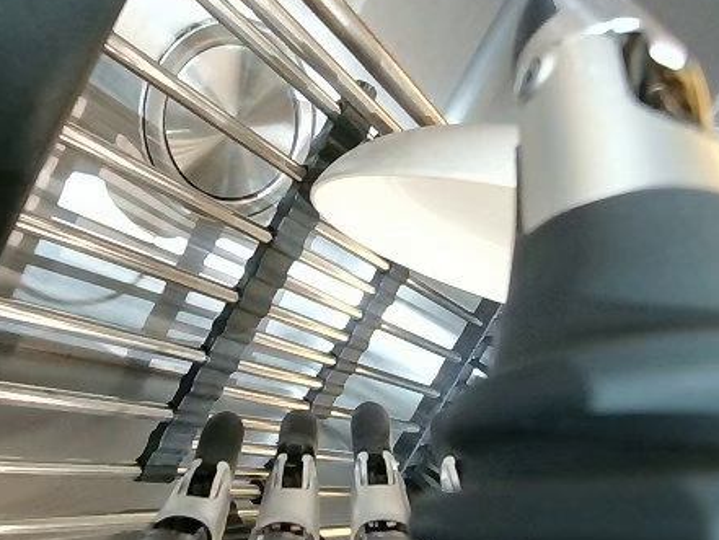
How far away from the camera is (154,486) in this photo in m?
0.22

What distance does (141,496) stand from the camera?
0.716 ft

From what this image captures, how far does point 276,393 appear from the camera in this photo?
10.22 inches

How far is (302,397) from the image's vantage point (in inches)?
10.62

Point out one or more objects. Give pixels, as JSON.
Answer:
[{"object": "rack bars", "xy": [126, 252]}, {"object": "plate", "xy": [414, 175]}]

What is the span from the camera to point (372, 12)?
0.39 meters

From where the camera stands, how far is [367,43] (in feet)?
0.45

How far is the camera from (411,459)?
35.5cm
